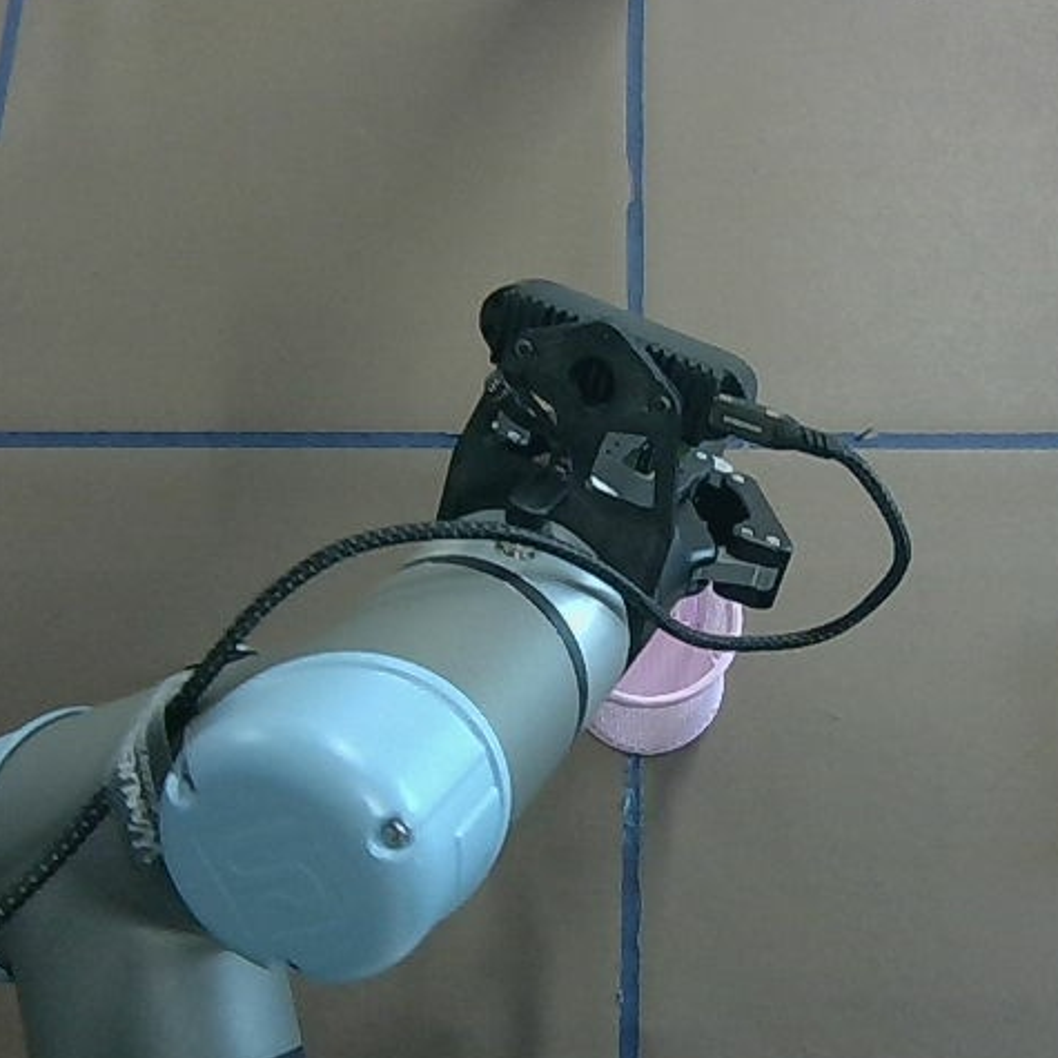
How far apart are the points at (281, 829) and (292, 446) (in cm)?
56.1
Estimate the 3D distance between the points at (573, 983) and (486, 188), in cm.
48.5
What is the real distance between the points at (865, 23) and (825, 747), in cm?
48.8
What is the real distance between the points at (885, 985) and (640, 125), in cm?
54.4
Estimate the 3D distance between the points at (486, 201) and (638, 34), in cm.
15.7
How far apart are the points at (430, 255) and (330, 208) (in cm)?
7.0
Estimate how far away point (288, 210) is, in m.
0.950
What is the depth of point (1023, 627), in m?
0.859
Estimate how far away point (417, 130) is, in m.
0.975
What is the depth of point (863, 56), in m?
0.993
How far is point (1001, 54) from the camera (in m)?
0.994
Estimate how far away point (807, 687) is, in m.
0.847
